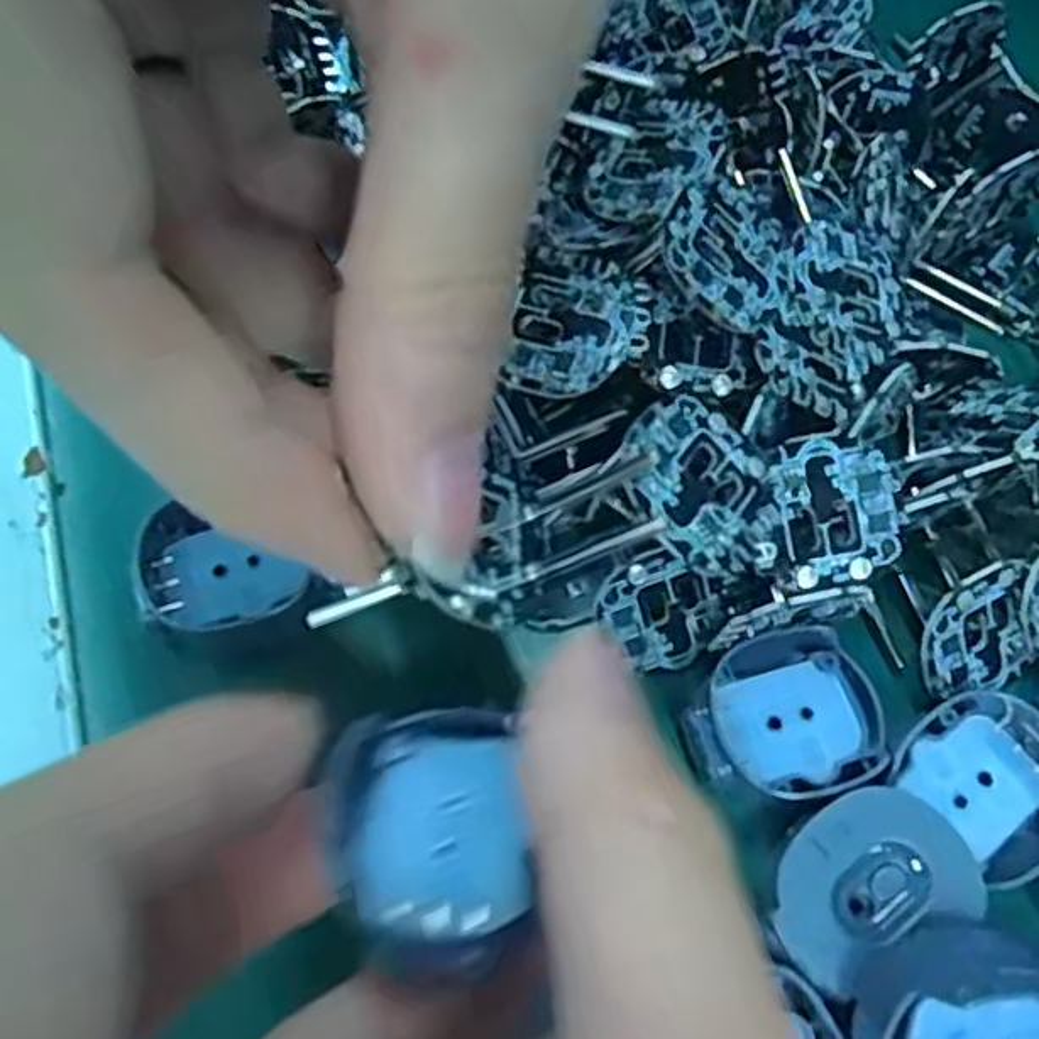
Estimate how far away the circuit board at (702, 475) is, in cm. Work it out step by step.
Edge pixels: (638, 417), (773, 564)
Physical size: about 2.6 cm
Apparent size = sqrt((773 - 638)^2 + (564 - 417)^2) = 200 px
Focal length: about 980 px
Distance = focal length * physical size / apparent size = 980 * 2.6 / 200 = 12.7 cm
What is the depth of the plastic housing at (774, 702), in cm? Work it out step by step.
Edge pixels: (684, 715), (884, 716)
Physical size: about 3.0 cm
Apparent size = sqrt((884 - 684)^2 + (716 - 715)^2) = 200 px
Distance = focal length * physical size / apparent size = 980 * 3.0 / 200 = 14.7 cm
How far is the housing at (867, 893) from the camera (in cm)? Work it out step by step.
Edge pixels: (780, 945), (960, 835)
Physical size: about 2.9 cm
Apparent size = sqrt((960 - 780)^2 + (945 - 835)^2) = 211 px
Distance = focal length * physical size / apparent size = 980 * 2.9 / 211 = 13.5 cm
